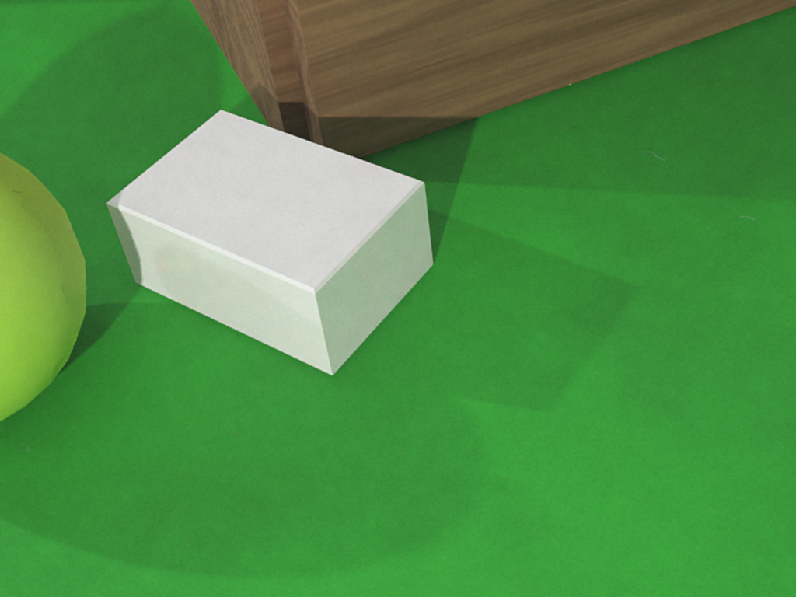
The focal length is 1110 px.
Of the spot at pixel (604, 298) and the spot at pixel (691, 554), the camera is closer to the spot at pixel (691, 554).
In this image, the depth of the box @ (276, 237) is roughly 11.0 in.
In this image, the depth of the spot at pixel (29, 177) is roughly 10.6 in.
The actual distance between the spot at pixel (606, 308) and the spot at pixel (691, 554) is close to 3.0 in.
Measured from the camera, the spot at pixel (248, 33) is 13.4 in away.
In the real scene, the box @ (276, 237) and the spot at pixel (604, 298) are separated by 3.5 in, point to point.
